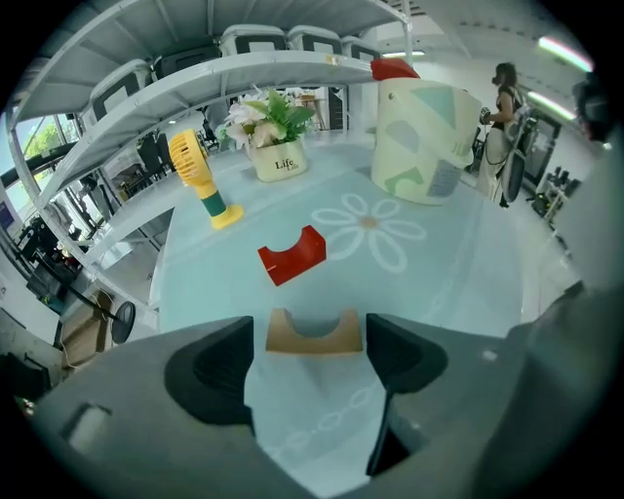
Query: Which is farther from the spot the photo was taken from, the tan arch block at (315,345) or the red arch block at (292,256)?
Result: the red arch block
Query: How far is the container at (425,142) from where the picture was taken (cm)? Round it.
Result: 15 cm
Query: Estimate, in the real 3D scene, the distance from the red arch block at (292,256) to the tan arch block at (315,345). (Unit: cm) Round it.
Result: 9 cm
